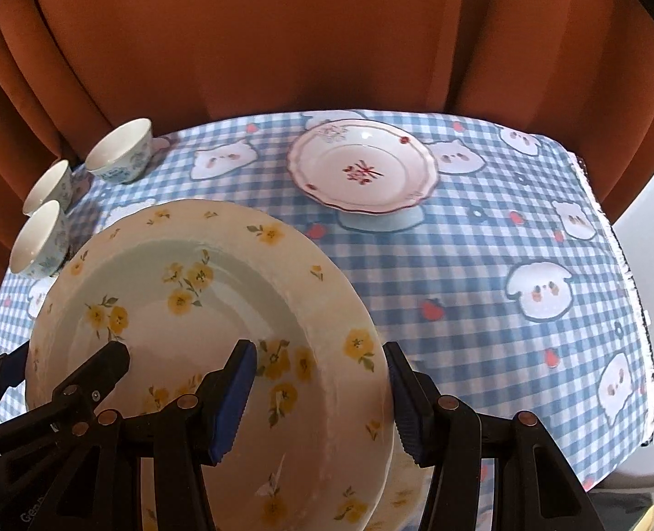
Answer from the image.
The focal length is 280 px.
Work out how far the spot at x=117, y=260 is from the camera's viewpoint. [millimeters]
It's 116 millimetres away.
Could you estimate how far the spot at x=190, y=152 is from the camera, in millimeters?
380 millimetres, roughly.
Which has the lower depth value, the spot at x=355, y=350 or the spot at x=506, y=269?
Should be the spot at x=355, y=350.
